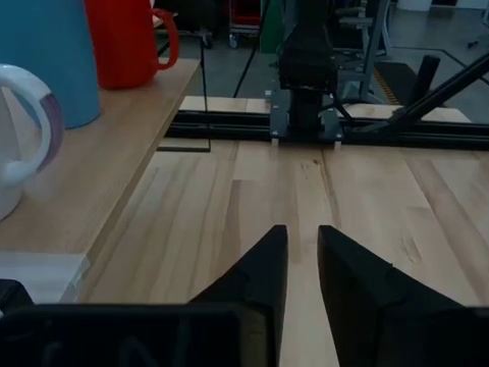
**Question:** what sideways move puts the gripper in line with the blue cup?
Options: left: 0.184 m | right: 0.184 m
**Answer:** left: 0.184 m

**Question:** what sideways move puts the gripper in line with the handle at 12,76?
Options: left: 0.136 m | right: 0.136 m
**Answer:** left: 0.136 m

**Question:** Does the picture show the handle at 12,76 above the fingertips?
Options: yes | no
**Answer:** yes

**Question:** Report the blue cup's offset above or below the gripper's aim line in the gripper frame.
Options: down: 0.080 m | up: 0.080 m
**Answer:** up: 0.080 m

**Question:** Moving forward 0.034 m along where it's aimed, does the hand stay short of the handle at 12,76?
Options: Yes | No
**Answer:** Yes

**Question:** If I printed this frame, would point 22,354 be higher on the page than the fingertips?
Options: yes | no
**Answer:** no

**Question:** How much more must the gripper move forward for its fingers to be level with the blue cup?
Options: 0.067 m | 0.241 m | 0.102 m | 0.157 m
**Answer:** 0.157 m

